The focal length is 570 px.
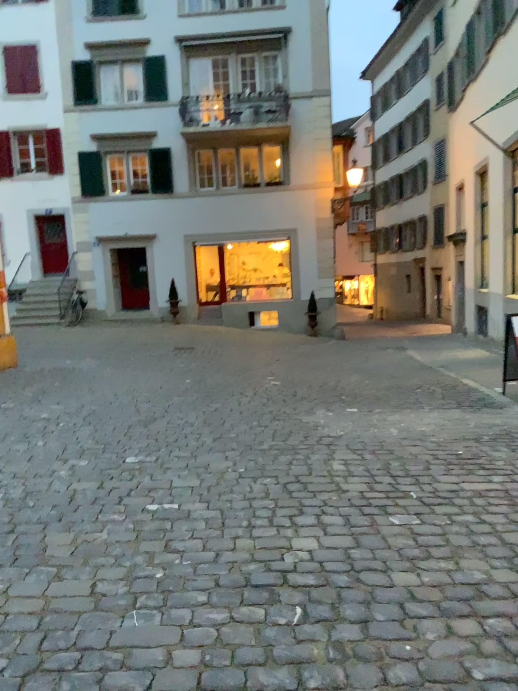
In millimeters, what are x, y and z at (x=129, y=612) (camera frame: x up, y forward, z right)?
(-1086, 2258, -507)

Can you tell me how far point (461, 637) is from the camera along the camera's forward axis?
83.3 inches

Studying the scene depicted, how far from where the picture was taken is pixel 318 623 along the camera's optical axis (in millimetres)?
2186

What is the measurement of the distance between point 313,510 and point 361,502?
0.32 meters

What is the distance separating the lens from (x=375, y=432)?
16.3 feet

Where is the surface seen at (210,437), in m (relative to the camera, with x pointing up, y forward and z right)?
(-0.84, 4.82, -0.40)

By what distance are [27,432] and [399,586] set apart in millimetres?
3490

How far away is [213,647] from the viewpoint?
205cm

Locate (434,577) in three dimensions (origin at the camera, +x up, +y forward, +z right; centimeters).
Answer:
(-106, 253, 78)

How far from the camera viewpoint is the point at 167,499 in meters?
3.45

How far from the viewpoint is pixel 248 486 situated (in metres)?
3.70

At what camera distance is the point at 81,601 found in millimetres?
2334

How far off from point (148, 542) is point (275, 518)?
2.35ft

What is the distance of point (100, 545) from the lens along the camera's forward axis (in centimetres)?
284

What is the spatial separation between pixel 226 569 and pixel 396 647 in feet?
2.78

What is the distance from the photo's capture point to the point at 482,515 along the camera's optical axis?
3.24 m
